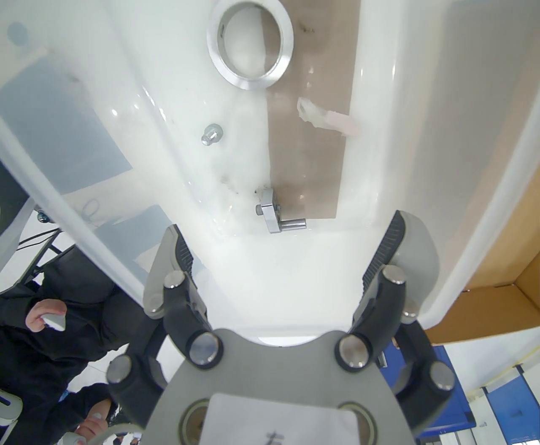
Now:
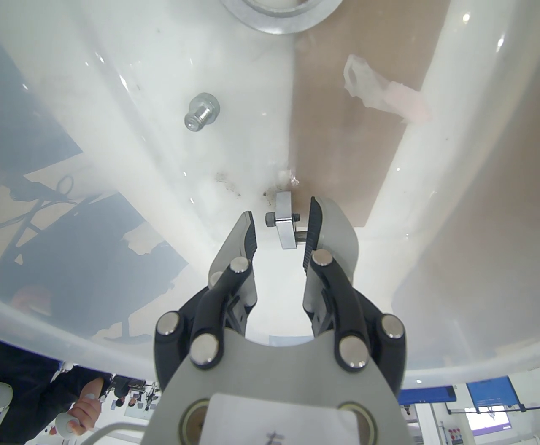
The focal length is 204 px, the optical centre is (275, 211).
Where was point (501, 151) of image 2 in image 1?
[422, 150]
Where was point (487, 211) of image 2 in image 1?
[419, 195]
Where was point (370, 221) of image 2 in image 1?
[339, 213]
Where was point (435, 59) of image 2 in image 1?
[353, 94]
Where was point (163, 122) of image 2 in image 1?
[187, 142]
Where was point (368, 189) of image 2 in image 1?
[331, 185]
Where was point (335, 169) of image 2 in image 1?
[303, 170]
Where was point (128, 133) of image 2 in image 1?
[163, 150]
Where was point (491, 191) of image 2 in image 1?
[420, 179]
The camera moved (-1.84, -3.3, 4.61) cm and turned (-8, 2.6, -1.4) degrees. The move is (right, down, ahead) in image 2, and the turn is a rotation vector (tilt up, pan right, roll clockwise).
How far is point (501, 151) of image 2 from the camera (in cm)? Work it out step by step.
In image 1: (422, 150)
Lens distortion: too large to triangulate
Depth by eye ≈ 10.8 cm
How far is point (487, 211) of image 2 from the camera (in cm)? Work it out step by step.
In image 1: (419, 195)
Lens distortion: too large to triangulate
Depth by eye ≈ 11.6 cm
